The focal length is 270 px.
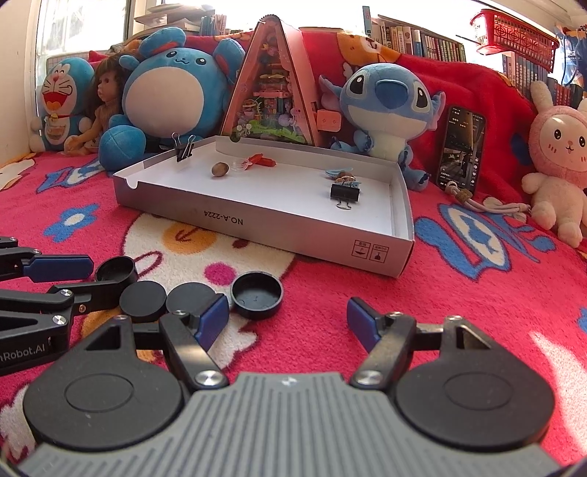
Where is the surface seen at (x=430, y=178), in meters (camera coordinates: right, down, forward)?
(0.249, -0.098, 0.433)

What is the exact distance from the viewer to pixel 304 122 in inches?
15.36

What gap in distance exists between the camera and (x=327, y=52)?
1.398 ft

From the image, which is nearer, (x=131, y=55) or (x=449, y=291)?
(x=449, y=291)

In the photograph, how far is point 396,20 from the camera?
1.332 feet

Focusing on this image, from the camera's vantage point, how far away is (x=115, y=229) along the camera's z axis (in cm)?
22.7

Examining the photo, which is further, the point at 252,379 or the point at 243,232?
the point at 243,232

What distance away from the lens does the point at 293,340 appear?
0.152 m

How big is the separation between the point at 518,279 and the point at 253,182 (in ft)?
1.081

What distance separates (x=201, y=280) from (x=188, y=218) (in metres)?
0.077

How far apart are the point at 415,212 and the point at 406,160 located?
0.114m

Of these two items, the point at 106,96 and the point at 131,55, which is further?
the point at 106,96

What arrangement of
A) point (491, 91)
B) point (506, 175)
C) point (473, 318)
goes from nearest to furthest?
point (473, 318)
point (491, 91)
point (506, 175)

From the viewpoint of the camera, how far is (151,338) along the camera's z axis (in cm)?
8.2

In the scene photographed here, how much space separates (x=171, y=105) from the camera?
0.380 metres

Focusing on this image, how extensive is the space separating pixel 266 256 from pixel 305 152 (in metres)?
0.238

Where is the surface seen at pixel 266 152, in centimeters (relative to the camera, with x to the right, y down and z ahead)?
(-3.8, -12.9, 41.9)

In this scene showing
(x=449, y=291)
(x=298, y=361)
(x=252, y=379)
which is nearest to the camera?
(x=252, y=379)

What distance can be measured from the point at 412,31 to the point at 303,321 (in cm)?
58.1

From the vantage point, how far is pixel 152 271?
185 millimetres

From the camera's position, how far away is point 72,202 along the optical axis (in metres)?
0.261

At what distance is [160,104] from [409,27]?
0.503m

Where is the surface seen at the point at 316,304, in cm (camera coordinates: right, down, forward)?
(1.7, 4.7, 17.7)
